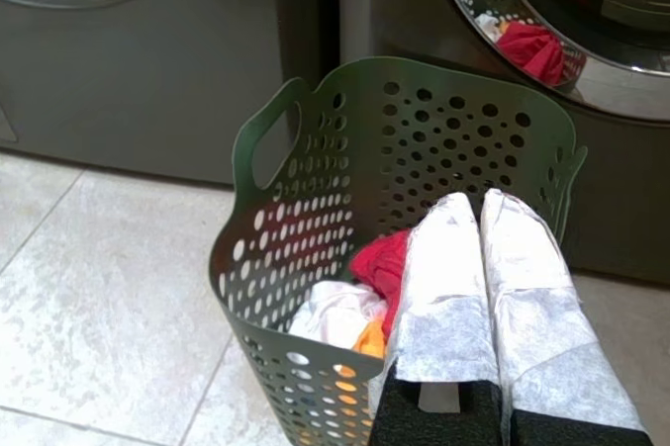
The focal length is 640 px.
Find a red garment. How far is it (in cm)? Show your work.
Pixel: (529, 45)
Opposite edges: (506, 30), (563, 68)
Size in pixels = √((563 − 506)² + (68 − 30)²) = 69 px
True size ≈ 7.4 cm
Depth = focal length × true size / size in pixels = 640 × 7.4 / 69 = 68.6 cm
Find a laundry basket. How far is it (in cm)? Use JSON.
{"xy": [420, 133], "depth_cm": 78.2}
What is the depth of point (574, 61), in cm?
67.5
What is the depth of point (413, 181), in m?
0.836
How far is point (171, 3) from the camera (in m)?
0.758
